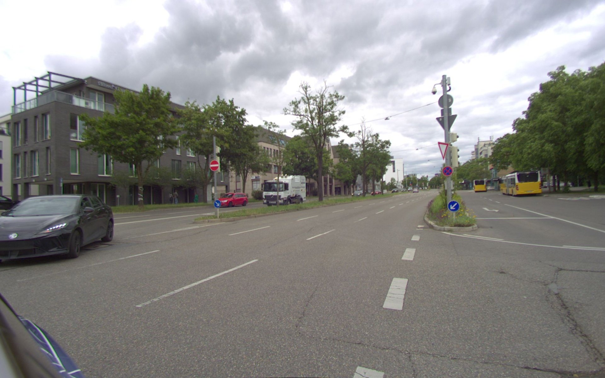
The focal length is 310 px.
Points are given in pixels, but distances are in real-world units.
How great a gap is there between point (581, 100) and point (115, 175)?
178ft

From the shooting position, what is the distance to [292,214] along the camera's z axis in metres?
21.0

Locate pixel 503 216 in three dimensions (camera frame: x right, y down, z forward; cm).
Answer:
(1100, 151, 1683)

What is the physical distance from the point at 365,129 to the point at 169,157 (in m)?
29.9

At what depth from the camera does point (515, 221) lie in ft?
46.2

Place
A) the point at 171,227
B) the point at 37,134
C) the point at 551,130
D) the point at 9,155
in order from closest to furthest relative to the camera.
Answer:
1. the point at 171,227
2. the point at 37,134
3. the point at 551,130
4. the point at 9,155

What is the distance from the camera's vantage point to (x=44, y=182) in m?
35.8

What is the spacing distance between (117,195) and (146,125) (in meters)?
13.3

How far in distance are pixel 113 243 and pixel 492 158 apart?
80584 millimetres

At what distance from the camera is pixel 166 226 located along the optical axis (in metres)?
14.0

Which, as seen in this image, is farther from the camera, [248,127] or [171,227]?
[248,127]

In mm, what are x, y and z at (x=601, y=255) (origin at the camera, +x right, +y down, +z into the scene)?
(6415, 1385, 6640)

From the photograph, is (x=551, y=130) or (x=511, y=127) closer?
(x=551, y=130)

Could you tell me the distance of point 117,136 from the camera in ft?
88.7

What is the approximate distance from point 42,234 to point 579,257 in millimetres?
11782

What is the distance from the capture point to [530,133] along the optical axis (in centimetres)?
4123

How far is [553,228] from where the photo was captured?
11.0 metres

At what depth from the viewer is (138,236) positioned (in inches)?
414

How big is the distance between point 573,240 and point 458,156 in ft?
17.4

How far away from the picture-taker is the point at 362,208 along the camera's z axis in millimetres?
29155

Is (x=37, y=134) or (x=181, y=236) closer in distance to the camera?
(x=181, y=236)

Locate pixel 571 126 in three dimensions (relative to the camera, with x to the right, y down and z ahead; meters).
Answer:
(31.55, -6.94, 36.25)

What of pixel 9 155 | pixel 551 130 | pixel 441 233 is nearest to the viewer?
pixel 441 233
